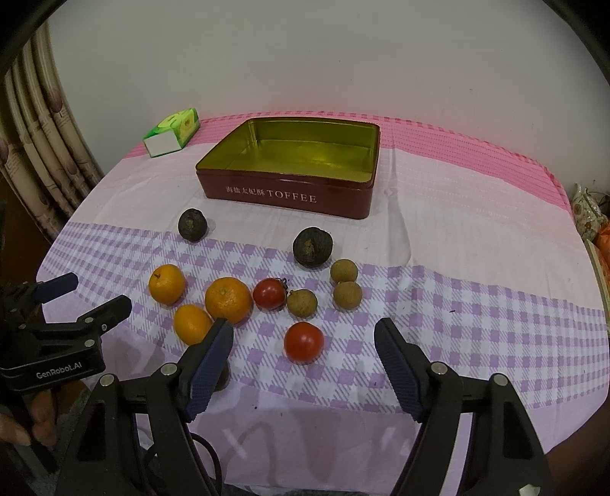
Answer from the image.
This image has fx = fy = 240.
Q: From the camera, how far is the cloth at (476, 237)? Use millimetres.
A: roughly 240 millimetres
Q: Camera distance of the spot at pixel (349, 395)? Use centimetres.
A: roughly 16.3 centimetres
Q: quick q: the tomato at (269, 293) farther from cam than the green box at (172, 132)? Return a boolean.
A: false
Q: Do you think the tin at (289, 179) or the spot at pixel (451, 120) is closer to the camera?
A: the tin at (289, 179)
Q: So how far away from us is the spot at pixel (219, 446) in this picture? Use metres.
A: roughly 0.140 metres
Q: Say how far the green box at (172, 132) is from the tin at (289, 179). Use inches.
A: roughly 14.4 inches
